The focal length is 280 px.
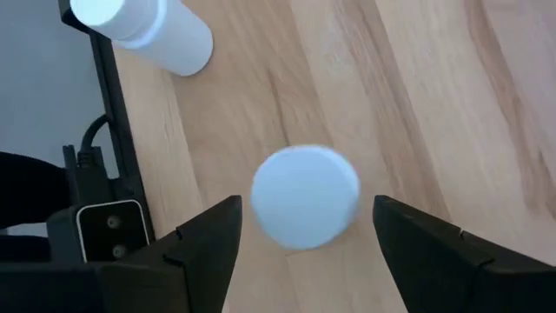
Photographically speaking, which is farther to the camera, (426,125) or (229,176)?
(229,176)

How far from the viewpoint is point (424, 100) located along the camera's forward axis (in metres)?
0.15

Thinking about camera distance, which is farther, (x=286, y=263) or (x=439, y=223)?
(x=286, y=263)

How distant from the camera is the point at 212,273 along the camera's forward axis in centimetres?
7.4

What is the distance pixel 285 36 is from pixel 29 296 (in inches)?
6.73

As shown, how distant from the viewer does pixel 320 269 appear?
16.3 centimetres

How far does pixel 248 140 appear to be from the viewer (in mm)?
179

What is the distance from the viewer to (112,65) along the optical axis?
21.6 cm

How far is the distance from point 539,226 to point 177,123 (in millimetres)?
212

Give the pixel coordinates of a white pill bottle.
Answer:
(306, 209)

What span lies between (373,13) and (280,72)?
0.06m

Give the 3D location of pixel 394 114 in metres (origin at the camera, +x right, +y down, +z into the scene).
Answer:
(0.064, -0.024, 0.153)

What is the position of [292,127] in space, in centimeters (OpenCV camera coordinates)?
(0.8, -1.9, 17.1)

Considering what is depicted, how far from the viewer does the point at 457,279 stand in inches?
2.46

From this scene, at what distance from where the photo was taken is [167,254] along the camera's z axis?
0.06m

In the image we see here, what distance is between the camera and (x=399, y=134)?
15.2 cm

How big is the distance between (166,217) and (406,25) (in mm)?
193

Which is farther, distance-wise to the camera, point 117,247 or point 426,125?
point 117,247
